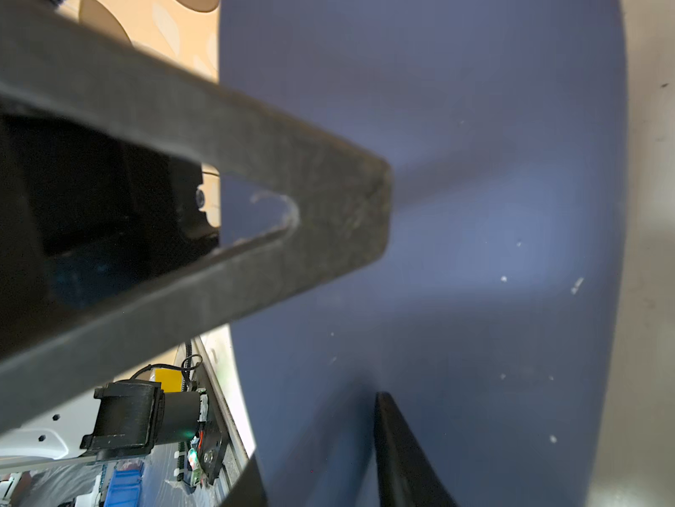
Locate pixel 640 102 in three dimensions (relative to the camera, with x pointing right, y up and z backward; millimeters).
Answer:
(125, 59, -116)

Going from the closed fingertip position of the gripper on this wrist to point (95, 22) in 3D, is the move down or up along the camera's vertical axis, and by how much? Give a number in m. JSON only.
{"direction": "up", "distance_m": 0.458}

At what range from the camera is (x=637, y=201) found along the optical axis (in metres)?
0.11

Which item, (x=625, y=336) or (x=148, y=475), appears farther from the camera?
(x=148, y=475)

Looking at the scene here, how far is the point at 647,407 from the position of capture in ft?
0.34

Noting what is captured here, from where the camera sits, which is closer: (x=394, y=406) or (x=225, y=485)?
(x=394, y=406)

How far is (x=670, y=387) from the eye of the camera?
101 mm

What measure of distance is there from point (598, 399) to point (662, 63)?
0.13 m

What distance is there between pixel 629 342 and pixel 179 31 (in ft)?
2.70

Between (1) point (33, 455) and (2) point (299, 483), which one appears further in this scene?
(1) point (33, 455)

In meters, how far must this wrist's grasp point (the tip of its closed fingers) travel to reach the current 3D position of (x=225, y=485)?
0.36

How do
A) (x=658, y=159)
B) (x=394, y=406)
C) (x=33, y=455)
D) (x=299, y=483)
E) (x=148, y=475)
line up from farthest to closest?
(x=148, y=475)
(x=33, y=455)
(x=658, y=159)
(x=394, y=406)
(x=299, y=483)

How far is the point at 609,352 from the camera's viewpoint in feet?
0.38

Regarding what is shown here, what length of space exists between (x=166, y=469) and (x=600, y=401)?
2.141ft

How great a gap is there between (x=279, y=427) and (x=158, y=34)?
781 millimetres

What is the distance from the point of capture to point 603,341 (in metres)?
0.12

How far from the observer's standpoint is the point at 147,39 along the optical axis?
0.57 meters

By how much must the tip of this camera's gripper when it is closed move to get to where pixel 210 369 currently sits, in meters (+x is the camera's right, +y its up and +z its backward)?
(-0.217, -0.138, -0.394)

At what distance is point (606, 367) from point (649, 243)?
0.161ft

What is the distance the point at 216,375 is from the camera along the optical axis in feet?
1.54

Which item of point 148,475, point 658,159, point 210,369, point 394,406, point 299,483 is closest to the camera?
point 299,483

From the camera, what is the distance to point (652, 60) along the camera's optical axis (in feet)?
0.38

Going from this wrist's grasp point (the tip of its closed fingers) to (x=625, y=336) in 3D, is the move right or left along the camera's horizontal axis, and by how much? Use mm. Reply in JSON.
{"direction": "right", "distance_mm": 115}

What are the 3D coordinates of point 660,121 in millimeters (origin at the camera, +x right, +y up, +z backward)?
(129, 50, -112)

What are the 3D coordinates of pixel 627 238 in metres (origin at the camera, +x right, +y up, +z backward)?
(0.118, 0.006, -0.115)

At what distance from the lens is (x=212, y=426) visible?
1.321 feet

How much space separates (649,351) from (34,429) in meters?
0.51
